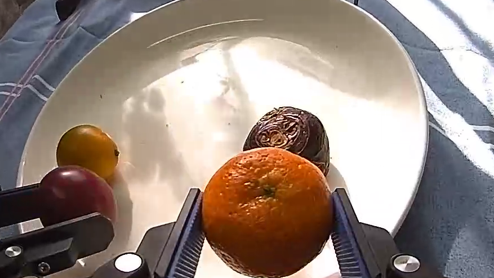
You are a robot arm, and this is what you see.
Would a person carrying the white plate at column 183, row 80 over to the orange at column 265, row 210 have to move it toward the right or the left side of the photo?
right
To reach the white plate at column 183, row 80, does the dark wrinkled fruit at column 293, row 129 need to go left or right, judging by the image?
left
Estimate the width of the orange at column 265, row 210: is it below 9 cm? (Y/N)
Y
